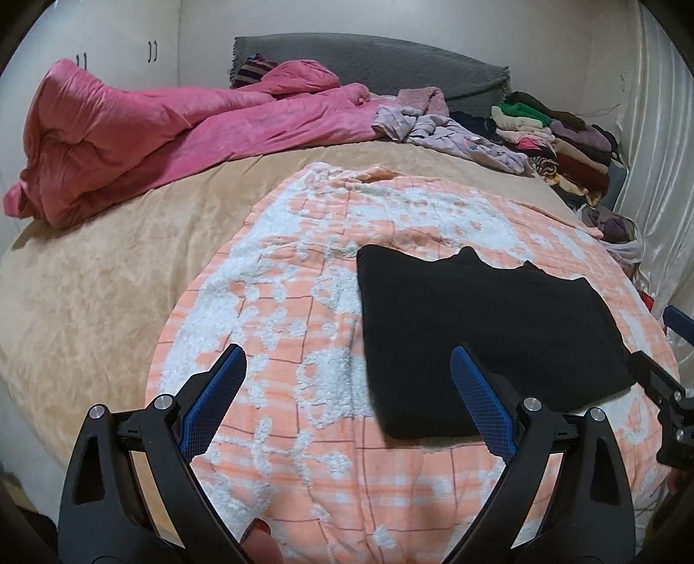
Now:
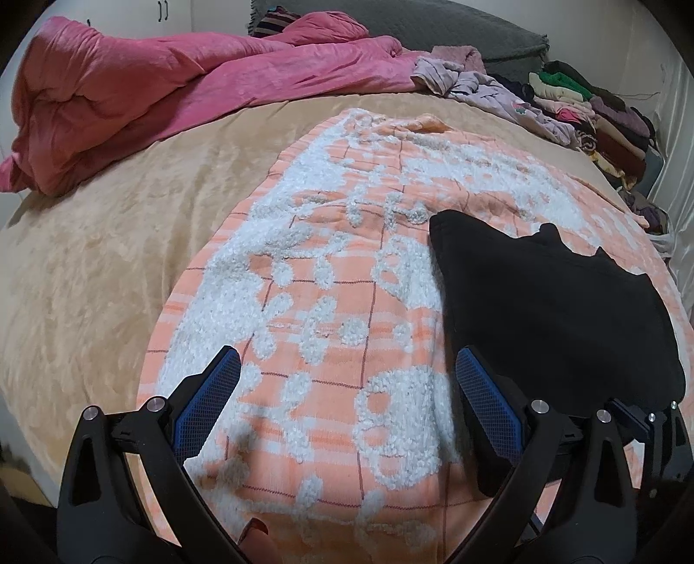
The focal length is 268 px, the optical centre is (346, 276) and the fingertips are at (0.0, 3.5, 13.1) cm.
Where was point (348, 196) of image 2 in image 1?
[300, 239]
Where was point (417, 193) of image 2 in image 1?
[351, 234]
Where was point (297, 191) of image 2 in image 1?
[264, 237]
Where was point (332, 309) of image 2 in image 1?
[284, 315]
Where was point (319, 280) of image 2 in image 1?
[276, 296]
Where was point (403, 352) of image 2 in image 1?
[329, 340]
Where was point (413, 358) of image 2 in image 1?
[335, 342]
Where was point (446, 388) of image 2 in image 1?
[363, 366]
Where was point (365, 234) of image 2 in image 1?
[309, 266]
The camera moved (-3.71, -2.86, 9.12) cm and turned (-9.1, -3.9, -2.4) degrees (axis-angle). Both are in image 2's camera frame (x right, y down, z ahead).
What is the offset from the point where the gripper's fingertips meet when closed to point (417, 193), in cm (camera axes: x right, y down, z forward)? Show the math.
Match in image 1: (351, 234)
Lens distortion: too large to triangulate
Depth by eye ~ 25.6 cm
Right of the camera ~ 7.1 cm
Down from the camera ~ -8.5 cm
Offset = (right, down, depth) - fingertips = (7.1, -8.5, 25.6) - (0.0, 3.5, 13.1) = (7.1, -12.0, 12.5) cm
Between the fingers? no
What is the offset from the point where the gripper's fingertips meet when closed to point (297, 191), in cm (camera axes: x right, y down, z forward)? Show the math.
Match in image 1: (264, 237)
Lens distortion: too large to triangulate
Depth by eye ~ 25.8 cm
Right of the camera ~ -5.0 cm
Down from the camera ~ -8.6 cm
Offset = (right, down, depth) - fingertips = (-5.0, -8.6, 25.8) - (0.0, 3.5, 13.1) = (-5.0, -12.1, 12.7) cm
Between the fingers? no
